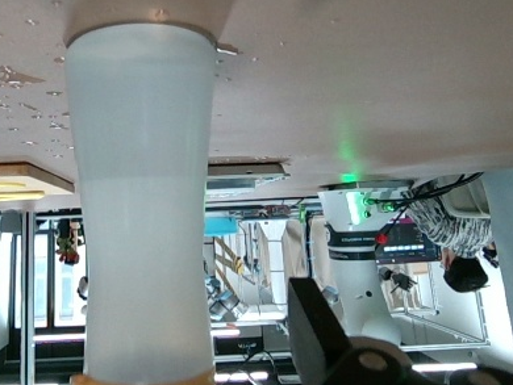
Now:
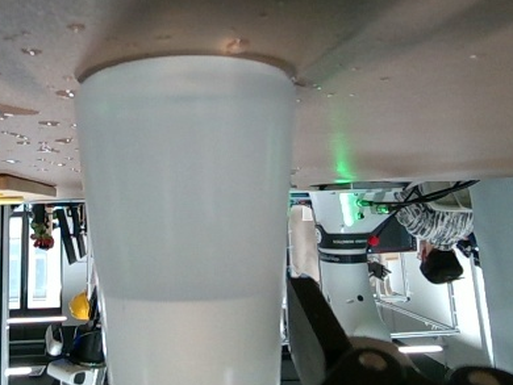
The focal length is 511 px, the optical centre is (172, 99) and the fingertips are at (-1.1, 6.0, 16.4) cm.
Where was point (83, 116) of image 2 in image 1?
[69, 86]
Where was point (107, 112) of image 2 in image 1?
[83, 82]
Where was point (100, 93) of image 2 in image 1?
[78, 63]
